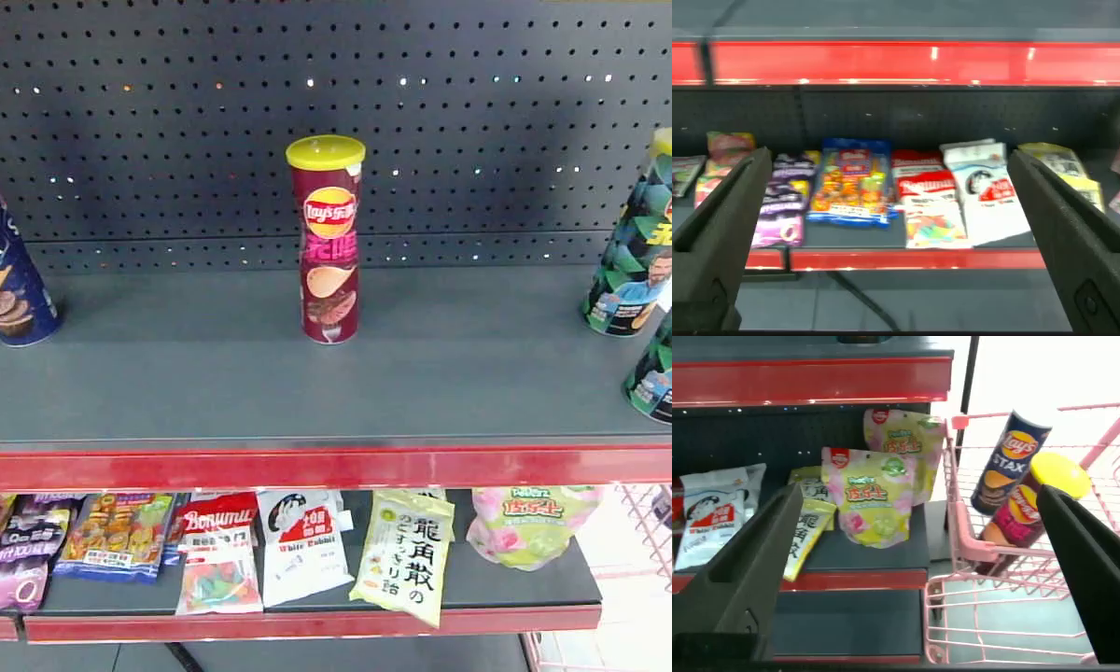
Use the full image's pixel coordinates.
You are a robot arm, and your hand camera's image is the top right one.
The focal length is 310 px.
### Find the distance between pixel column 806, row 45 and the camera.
288 mm

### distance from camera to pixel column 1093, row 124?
803 mm

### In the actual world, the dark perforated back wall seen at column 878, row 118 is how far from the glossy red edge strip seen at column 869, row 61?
435 mm

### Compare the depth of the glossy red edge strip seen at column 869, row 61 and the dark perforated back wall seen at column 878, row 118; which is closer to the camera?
the glossy red edge strip

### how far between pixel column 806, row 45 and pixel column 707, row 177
501 mm

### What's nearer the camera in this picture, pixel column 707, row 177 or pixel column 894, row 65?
pixel column 894, row 65

